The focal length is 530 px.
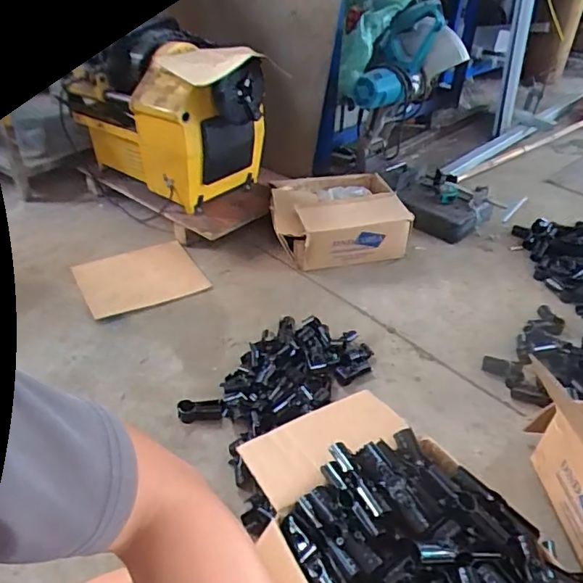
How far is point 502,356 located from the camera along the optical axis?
1.193m

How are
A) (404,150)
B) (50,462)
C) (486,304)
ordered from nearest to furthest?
(50,462) < (486,304) < (404,150)

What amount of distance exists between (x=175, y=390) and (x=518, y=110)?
184.8 centimetres

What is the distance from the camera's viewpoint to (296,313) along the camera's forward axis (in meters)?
1.283

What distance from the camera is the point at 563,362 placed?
1.135 meters

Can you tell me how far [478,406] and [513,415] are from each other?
2.75 inches

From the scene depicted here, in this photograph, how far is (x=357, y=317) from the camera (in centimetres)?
129.0

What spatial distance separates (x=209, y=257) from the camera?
1.549 m

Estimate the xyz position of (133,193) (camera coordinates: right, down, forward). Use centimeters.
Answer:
(-52.3, -32.4, 174.7)

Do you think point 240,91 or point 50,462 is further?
point 240,91

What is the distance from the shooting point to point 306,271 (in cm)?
146.2

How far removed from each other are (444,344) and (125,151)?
3.777 feet

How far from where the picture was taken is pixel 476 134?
2.219 m

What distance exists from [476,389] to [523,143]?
1450 millimetres

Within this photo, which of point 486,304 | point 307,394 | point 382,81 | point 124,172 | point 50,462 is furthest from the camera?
point 124,172

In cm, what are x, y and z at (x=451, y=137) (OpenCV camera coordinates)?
(68.4, -66.0, 226.6)

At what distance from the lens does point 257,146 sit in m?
1.636

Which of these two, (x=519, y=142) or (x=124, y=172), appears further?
(x=519, y=142)

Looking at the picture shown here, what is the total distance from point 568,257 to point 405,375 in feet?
2.195

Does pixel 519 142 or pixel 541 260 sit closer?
pixel 541 260

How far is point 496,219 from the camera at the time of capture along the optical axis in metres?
1.626

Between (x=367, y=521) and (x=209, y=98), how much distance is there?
117.2 cm

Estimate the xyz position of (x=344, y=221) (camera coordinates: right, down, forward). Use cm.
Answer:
(14.8, -19.8, 149.4)
